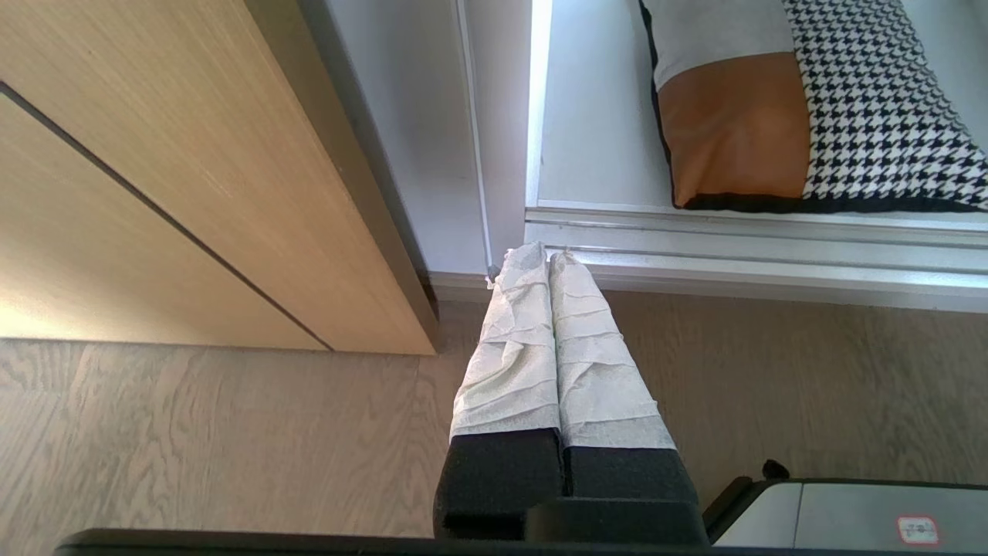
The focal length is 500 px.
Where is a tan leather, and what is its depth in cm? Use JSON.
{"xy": [732, 103], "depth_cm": 67.2}
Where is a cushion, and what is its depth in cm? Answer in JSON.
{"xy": [811, 126], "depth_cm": 66.1}
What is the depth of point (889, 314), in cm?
76.7
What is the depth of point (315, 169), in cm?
31.5
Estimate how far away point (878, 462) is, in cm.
68.7
